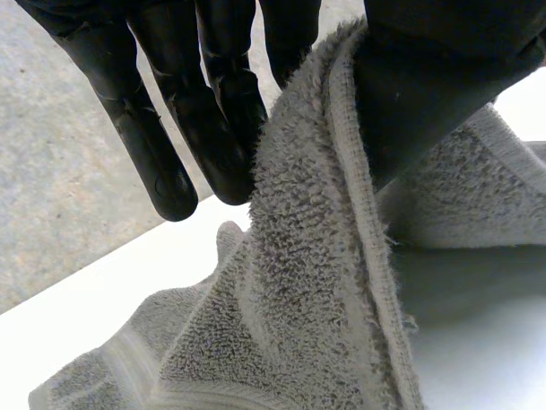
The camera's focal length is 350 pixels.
Straight-line distance, the surface at 264,96 to the surface at 41,141: 41 centimeters.
The depth of the surface at 264,96 is 74 centimeters.
The distance from the camera to the surface at 54,126 is 57 centimeters.
